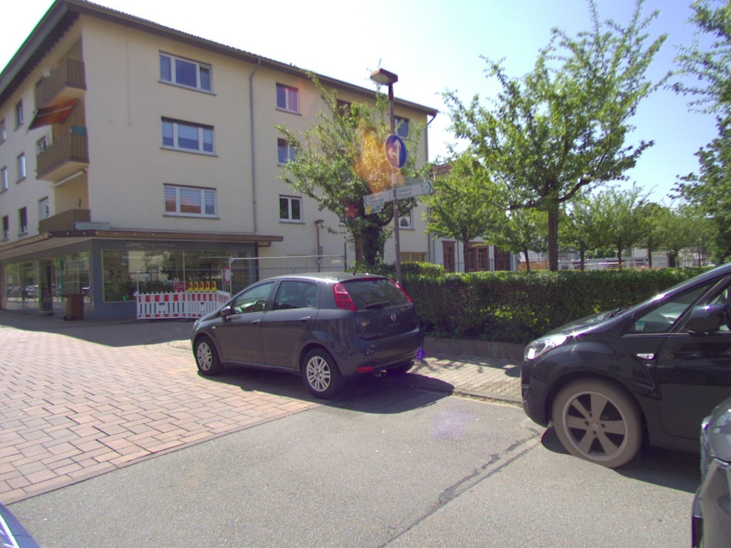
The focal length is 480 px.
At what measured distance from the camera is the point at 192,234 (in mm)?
21898

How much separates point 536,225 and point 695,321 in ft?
57.2

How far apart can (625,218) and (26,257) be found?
30.0 m

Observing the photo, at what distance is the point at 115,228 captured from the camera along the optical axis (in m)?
19.9

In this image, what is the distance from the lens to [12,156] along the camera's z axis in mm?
27786

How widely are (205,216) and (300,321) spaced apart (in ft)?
59.3

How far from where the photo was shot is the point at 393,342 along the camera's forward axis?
19.6ft

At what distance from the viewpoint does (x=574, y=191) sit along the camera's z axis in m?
7.46

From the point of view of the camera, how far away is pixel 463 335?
7879 mm

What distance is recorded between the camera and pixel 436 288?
314 inches

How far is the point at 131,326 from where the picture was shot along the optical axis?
17204mm

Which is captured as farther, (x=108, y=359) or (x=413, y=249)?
(x=413, y=249)

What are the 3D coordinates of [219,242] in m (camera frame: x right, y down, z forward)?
(-6.80, -1.40, 22.65)

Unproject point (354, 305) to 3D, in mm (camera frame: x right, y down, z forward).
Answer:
(-122, 373, 5803)

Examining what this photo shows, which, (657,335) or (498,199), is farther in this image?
(498,199)

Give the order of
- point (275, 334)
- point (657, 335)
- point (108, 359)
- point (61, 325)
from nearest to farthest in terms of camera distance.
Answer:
point (657, 335), point (275, 334), point (108, 359), point (61, 325)

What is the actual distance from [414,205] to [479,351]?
3.92 metres

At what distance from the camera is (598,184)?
6957mm

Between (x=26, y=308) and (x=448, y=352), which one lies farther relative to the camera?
(x=26, y=308)

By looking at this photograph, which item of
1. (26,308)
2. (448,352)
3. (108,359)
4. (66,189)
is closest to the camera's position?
(448,352)

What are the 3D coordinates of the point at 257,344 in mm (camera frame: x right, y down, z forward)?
(-1408, 899, 6369)

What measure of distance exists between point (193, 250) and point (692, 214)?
3036 centimetres

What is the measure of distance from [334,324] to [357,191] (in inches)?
181
